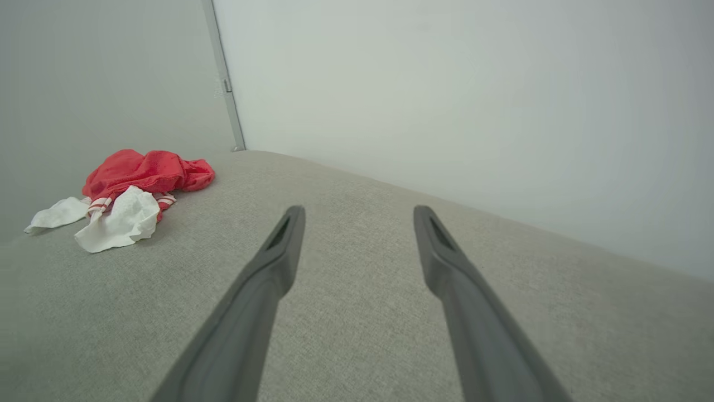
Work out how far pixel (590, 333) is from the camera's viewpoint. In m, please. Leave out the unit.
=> 0.23
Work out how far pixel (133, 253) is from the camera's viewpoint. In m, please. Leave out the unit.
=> 0.32
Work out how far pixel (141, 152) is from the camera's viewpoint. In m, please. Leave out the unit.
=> 0.75
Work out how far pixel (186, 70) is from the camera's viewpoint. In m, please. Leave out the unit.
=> 0.79
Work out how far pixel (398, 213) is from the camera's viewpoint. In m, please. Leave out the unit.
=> 0.40
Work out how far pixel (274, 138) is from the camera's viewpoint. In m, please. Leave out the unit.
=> 0.90
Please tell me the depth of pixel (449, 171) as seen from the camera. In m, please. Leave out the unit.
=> 0.60
